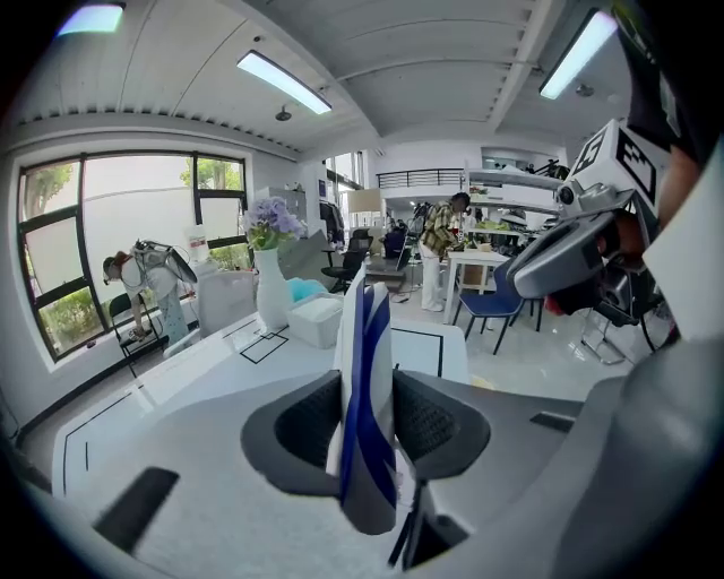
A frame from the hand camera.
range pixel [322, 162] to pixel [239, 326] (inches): 198.3
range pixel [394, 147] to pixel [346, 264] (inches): 279.4
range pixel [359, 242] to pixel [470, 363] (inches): 87.0
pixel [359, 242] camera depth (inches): 106.0
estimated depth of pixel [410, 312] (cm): 210.3
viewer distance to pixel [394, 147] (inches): 251.2
